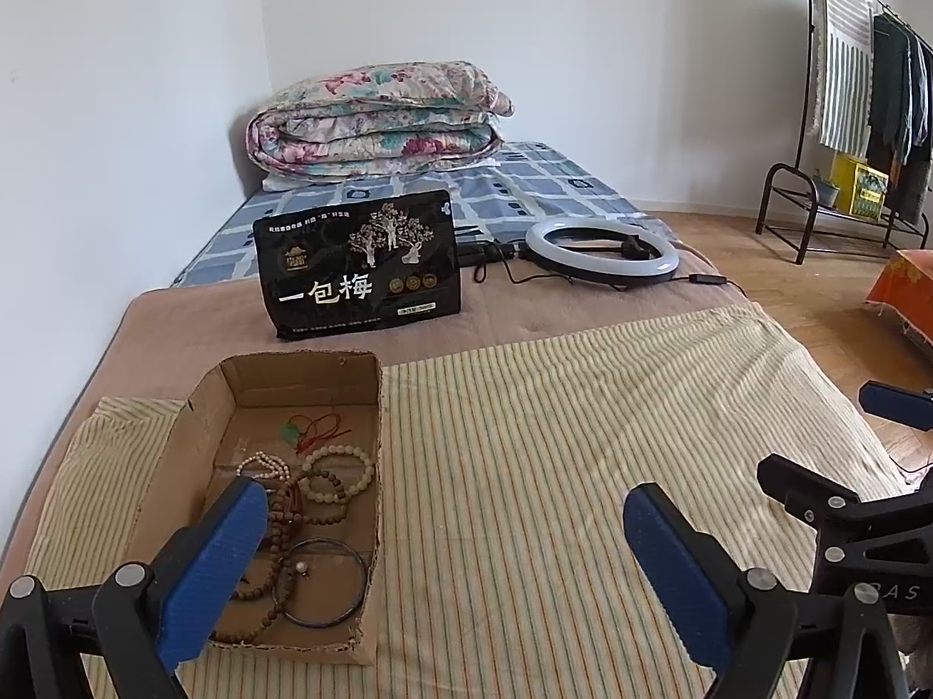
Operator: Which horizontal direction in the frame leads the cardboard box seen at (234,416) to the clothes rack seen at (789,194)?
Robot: right
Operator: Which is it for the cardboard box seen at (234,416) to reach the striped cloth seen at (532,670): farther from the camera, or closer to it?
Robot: closer
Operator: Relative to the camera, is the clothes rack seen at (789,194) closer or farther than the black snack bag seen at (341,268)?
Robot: farther
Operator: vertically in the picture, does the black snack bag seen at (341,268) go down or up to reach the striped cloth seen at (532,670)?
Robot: down
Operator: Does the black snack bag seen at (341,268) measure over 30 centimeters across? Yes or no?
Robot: no
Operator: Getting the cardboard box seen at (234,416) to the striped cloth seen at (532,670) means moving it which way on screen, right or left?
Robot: right
